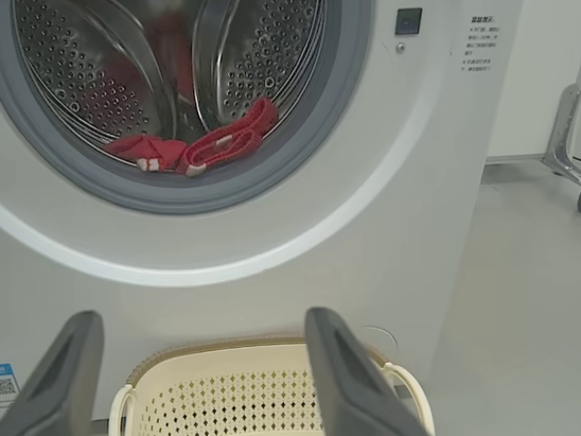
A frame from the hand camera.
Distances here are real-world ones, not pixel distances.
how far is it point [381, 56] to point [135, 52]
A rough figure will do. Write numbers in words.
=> sixteen inches
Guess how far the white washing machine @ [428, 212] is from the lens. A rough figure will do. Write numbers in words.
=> twenty-one inches
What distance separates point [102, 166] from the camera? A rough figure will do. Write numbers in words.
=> eighteen inches
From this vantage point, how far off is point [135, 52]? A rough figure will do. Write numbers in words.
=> twenty-nine inches
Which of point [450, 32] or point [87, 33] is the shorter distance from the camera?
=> point [450, 32]
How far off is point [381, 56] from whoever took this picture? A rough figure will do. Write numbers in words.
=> eighteen inches
